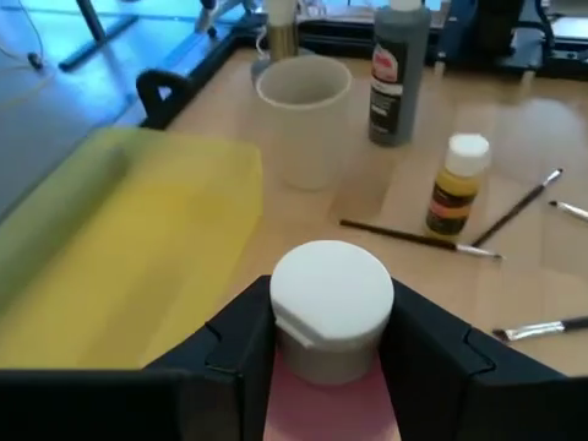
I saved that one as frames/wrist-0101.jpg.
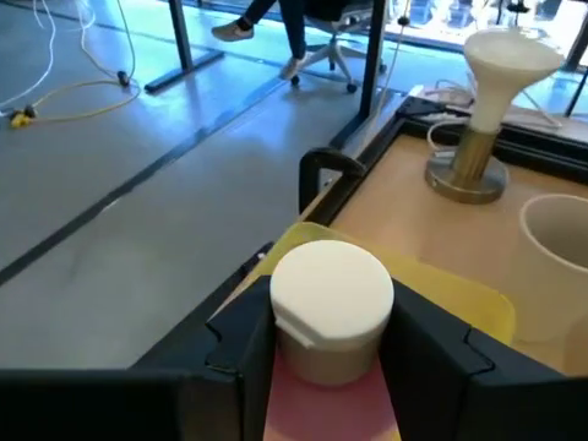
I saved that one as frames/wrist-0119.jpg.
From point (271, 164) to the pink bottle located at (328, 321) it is 1968 mm.
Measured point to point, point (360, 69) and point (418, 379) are 2916 mm apart.
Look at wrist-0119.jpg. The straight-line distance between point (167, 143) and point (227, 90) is 696 mm.
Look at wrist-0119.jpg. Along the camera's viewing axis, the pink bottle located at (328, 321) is 83 mm out.
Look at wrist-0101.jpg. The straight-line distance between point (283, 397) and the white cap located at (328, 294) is 29 mm.
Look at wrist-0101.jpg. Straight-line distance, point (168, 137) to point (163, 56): 2432 mm.
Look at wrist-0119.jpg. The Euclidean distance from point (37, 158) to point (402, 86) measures 2209 mm.
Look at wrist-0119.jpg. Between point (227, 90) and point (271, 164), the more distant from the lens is point (227, 90).
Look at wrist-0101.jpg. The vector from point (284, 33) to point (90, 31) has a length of 2970 mm.
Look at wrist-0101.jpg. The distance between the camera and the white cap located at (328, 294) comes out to 86 mm.
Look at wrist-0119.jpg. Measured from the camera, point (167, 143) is 2164 mm away.
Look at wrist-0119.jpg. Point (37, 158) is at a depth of 2053 mm.
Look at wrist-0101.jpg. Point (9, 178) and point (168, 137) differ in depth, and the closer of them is point (168, 137).
